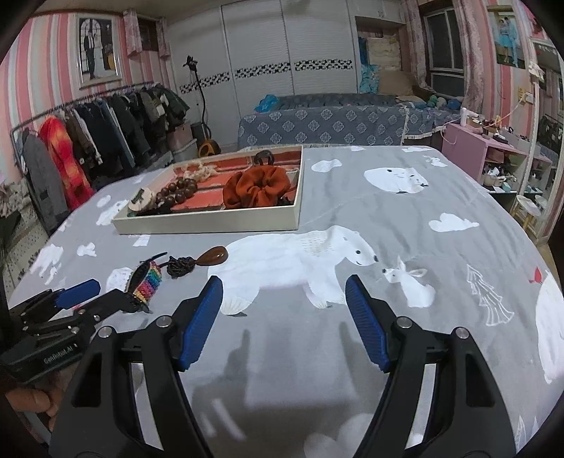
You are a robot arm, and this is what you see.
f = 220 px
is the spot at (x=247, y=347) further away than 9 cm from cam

yes

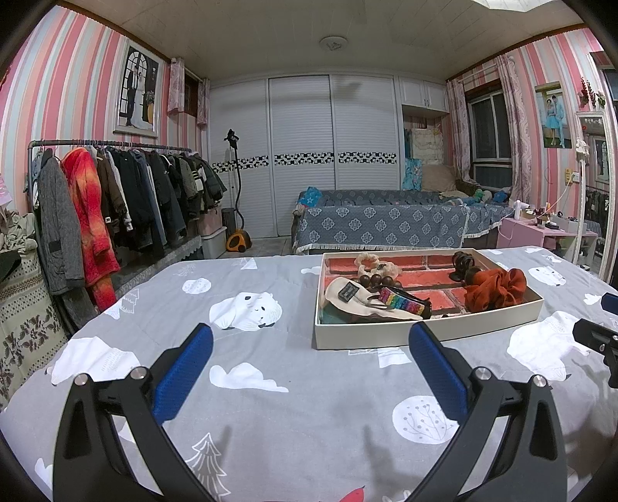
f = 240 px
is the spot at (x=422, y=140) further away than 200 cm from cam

yes

